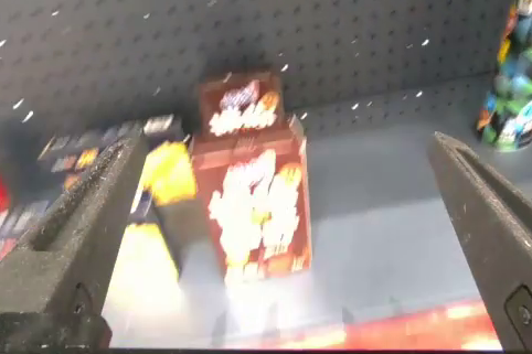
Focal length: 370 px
To grasp the brown cookie box at (272, 259), the gripper must open about 8cm.
Seen from the camera, the brown cookie box at (272, 259) lies at a depth of 34cm.
